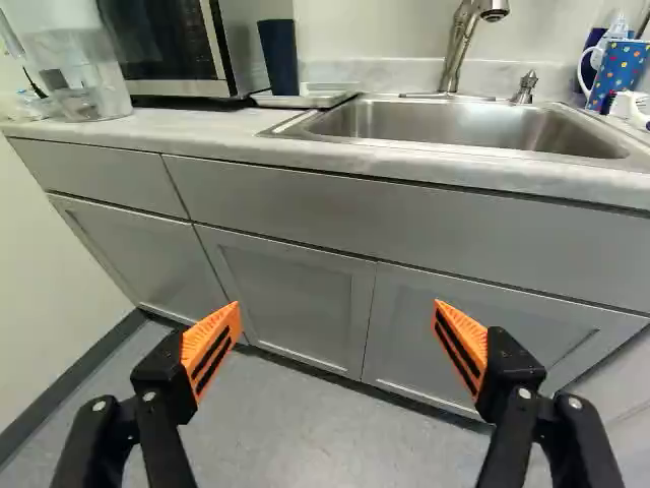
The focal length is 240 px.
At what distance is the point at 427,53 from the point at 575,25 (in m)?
0.366

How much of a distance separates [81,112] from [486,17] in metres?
1.002

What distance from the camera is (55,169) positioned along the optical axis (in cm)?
65.5

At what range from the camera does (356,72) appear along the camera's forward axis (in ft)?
2.547

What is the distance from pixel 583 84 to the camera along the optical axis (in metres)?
0.571

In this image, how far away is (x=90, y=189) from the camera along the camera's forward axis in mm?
653

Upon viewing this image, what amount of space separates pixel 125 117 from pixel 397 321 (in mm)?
855

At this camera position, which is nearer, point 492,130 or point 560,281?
point 560,281

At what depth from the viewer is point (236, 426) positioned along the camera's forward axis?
0.772 meters

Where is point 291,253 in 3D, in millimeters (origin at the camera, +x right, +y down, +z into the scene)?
(-93, 2, 544)

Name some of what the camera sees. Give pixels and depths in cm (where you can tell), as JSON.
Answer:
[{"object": "water filter jug", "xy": [72, 66]}, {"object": "grey cabinet doors", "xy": [296, 296], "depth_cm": 67.9}, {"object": "microwave", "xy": [168, 46], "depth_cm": 57.1}, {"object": "cup", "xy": [276, 57], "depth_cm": 56.5}, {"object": "bench", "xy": [193, 126], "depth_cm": 49.3}, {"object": "steel sink", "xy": [477, 122], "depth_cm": 64.7}]

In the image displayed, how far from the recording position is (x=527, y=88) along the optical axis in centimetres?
59.7

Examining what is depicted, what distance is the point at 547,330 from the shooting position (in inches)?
17.83

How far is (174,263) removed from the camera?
0.772 meters

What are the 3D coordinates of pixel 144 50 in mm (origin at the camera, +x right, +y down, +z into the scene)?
(-477, -512, 597)

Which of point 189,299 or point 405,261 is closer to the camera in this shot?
point 405,261

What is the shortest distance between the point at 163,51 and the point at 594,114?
102.4cm

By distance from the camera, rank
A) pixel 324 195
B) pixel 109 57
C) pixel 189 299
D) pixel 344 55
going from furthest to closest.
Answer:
pixel 189 299, pixel 344 55, pixel 109 57, pixel 324 195
